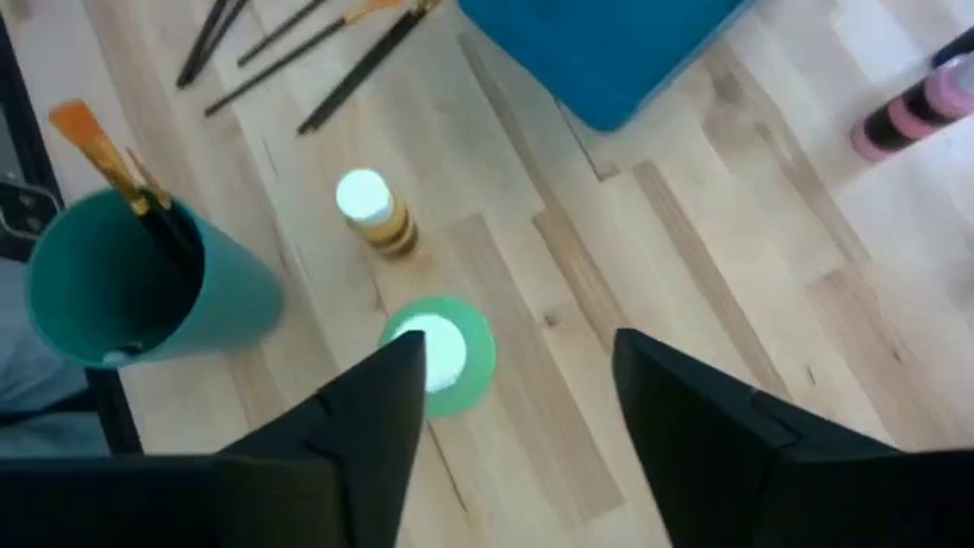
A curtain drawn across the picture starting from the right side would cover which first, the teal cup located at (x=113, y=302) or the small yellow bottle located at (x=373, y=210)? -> The small yellow bottle.
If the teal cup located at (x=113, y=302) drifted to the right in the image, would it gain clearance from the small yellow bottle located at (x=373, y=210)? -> No.
